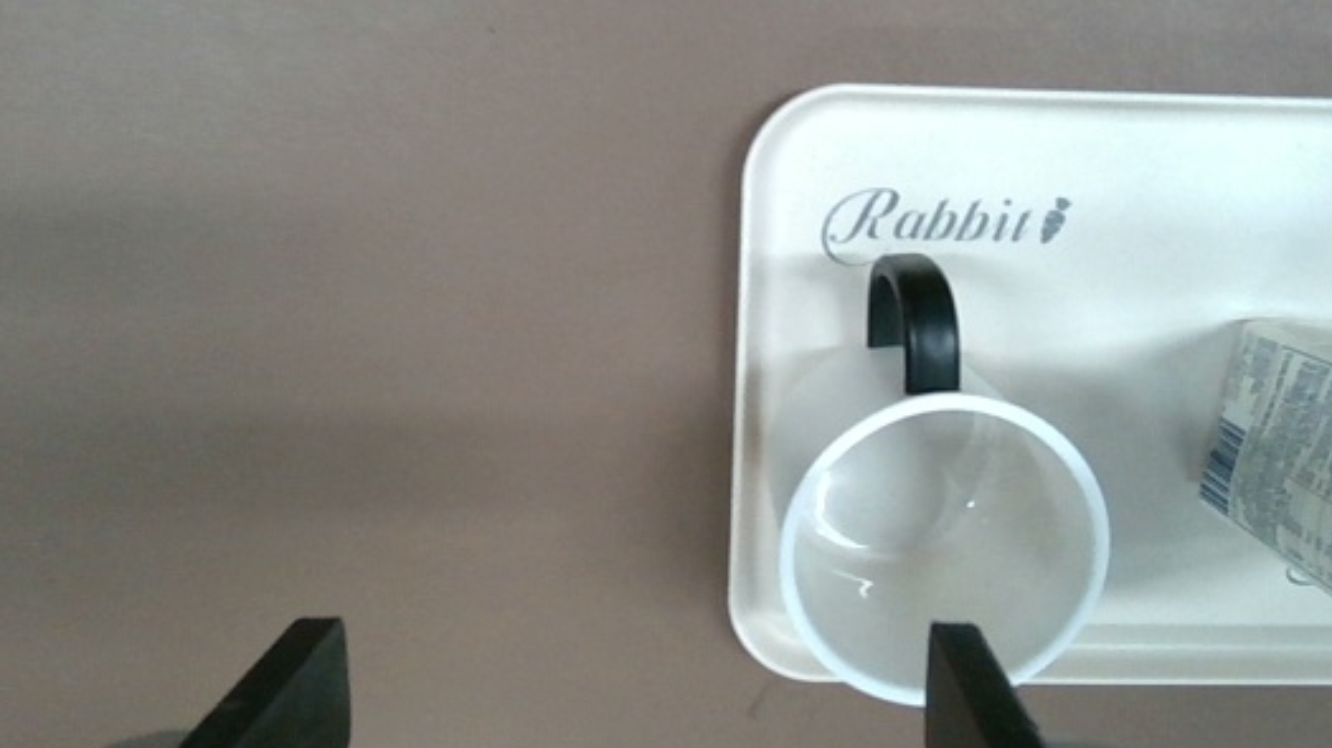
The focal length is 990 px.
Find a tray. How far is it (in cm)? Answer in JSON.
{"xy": [1104, 229], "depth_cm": 35.0}
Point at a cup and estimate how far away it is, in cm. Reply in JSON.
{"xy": [940, 503], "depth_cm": 36.8}
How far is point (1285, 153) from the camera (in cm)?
34.5
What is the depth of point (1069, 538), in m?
0.298
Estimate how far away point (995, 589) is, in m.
0.325
